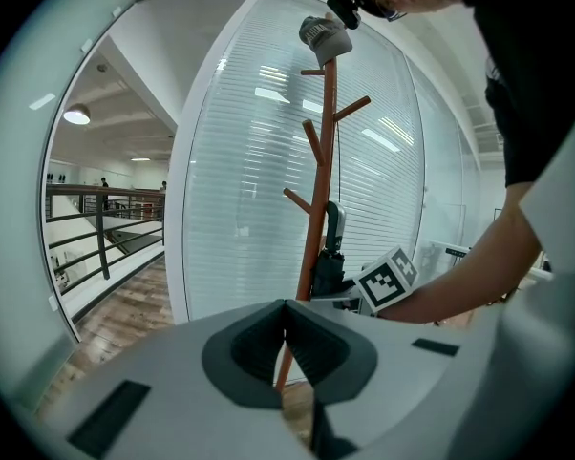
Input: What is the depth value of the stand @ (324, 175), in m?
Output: 0.277m
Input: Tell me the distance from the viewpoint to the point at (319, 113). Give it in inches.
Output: 15.6in
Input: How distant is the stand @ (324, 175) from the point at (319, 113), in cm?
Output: 30.3cm
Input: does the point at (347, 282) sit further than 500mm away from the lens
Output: No
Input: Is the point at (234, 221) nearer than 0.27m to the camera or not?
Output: No
